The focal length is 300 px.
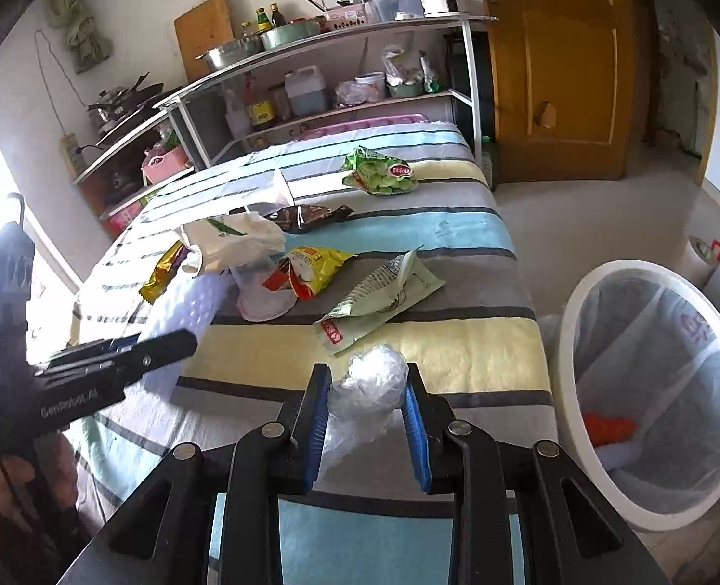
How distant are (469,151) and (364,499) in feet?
1.147

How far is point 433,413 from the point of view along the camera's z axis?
8.5 cm

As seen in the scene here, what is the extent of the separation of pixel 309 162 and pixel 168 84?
136.1 cm

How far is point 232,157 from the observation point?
1131 mm

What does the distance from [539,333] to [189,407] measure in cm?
21.2

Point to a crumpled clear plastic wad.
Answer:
[372,385]

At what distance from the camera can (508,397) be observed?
0.120 m

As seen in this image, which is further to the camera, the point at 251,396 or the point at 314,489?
the point at 251,396

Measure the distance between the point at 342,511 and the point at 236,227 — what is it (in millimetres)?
171

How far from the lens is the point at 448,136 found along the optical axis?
1.102 feet

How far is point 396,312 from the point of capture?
6.62 inches

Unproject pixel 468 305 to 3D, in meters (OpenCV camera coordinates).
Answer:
(0.062, 0.007, 0.161)

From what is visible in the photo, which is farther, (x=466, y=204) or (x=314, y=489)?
(x=466, y=204)

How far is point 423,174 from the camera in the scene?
0.890 feet

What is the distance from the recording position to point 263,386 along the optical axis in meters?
0.154

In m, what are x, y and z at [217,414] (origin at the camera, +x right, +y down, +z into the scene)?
(-0.082, 0.070, 0.147)

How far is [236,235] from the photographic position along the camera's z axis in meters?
0.173

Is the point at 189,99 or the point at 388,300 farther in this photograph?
the point at 189,99
